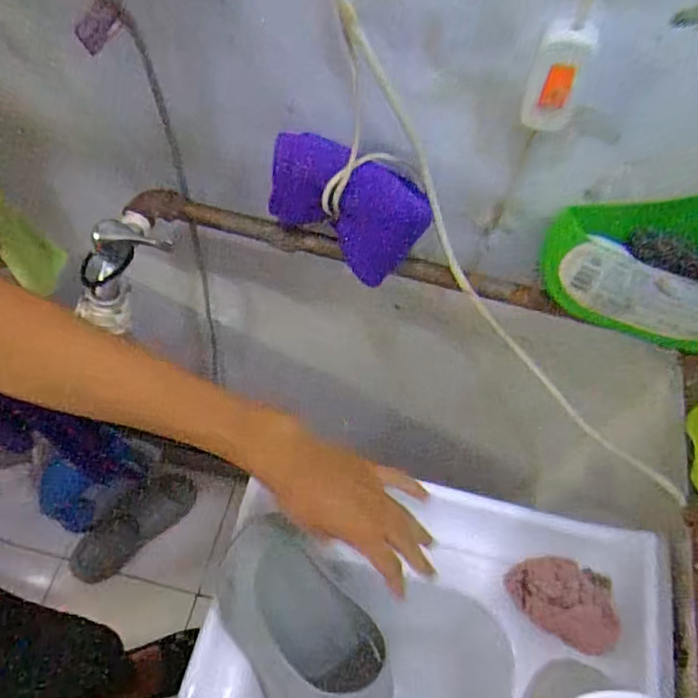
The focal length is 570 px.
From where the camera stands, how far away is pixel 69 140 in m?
0.54

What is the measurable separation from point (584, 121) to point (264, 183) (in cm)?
28.5

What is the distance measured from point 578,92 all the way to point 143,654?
4.142 feet

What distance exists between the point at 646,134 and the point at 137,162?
0.44 m

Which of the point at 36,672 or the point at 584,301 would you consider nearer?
the point at 584,301

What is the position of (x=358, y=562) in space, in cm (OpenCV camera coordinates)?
(0.9, 21.5, 58.0)

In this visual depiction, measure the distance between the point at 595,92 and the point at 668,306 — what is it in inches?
6.97

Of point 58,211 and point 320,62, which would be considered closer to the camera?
point 320,62

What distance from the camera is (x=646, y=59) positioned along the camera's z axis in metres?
0.36

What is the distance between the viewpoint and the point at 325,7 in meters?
0.36

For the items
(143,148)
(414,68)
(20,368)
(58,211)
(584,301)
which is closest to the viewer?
(20,368)

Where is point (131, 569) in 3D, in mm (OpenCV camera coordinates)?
(-481, 486, 1268)

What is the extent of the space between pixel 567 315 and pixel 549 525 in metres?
0.21

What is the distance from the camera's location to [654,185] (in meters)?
0.45

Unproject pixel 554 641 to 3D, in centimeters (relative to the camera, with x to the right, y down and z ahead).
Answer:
(19.5, 27.7, 54.4)

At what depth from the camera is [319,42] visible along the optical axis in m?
0.40

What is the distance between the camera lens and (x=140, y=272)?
29.80 inches

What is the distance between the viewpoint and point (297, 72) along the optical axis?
1.430ft

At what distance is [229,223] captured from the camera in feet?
1.79

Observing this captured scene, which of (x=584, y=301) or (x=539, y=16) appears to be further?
(x=584, y=301)

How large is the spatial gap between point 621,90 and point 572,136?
0.05 metres

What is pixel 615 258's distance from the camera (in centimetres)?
44.8

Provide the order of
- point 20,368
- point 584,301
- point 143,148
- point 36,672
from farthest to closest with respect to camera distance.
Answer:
1. point 36,672
2. point 143,148
3. point 584,301
4. point 20,368
